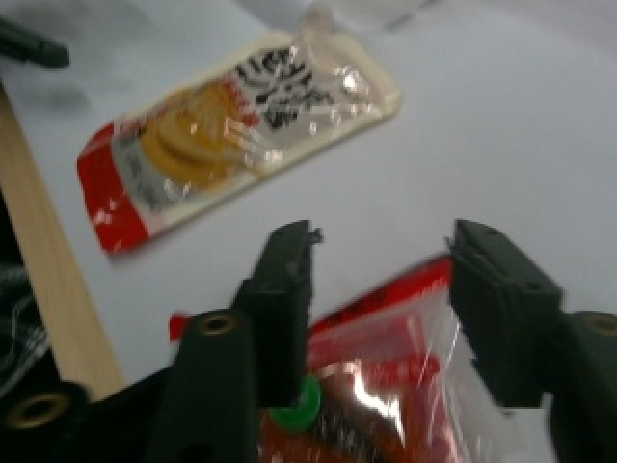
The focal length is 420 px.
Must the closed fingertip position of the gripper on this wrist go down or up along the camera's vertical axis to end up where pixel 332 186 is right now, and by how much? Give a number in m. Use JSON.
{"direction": "up", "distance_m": 0.028}

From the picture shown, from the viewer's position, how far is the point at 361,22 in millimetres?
253

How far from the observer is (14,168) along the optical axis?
0.27 m

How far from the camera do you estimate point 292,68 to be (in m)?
0.23

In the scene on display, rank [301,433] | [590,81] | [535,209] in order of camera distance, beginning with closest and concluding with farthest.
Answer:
[301,433] < [535,209] < [590,81]

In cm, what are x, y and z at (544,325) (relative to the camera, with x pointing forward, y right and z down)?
(6.8, 4.0, 1.6)

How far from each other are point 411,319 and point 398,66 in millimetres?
150

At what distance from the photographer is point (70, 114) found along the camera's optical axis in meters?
0.27

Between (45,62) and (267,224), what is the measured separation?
0.17 metres

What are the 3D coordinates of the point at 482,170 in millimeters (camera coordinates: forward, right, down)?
(187, 81, -28)

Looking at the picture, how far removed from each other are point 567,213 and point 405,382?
102 millimetres

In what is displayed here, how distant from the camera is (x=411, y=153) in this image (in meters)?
0.20

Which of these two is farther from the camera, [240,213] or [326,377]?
[240,213]

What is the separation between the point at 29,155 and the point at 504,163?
0.888 ft

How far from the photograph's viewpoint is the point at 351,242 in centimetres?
18.5

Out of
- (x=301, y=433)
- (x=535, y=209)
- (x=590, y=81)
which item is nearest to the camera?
(x=301, y=433)

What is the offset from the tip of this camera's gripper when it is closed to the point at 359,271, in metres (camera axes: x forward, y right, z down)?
(0.067, 0.003, 0.010)

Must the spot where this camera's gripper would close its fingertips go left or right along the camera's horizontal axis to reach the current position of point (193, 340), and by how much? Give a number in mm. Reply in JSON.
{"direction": "left", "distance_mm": 37}

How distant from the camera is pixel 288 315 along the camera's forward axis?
75 mm

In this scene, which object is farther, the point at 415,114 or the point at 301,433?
the point at 415,114

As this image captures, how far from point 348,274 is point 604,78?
0.16 m

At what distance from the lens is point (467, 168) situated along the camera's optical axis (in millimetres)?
190

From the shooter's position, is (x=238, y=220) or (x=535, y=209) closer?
(x=535, y=209)

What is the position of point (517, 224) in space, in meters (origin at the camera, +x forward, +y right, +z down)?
(0.171, 0.089, -0.003)

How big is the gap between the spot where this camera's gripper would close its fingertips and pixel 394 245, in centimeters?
7.1

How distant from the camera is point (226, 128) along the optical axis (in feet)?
0.69

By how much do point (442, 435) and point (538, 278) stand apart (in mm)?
87
